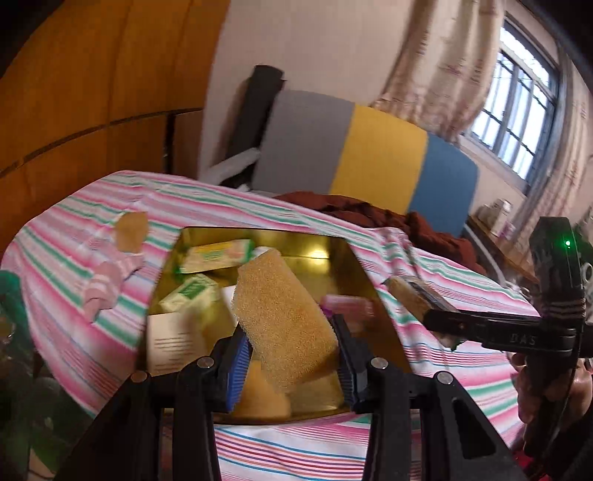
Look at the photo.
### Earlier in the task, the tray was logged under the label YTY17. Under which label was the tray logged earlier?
YTY17

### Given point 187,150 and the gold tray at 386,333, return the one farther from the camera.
point 187,150

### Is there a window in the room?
Yes

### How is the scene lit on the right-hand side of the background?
Bright daylight comes in there, while other parts of the room are dimmer.

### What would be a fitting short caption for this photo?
Gripper holding a sponge at a table

